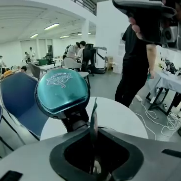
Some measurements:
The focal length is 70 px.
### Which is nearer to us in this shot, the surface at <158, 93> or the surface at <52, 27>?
surface at <158, 93>

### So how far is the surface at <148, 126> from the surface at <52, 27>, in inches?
249.5

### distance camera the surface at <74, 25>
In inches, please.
146.7

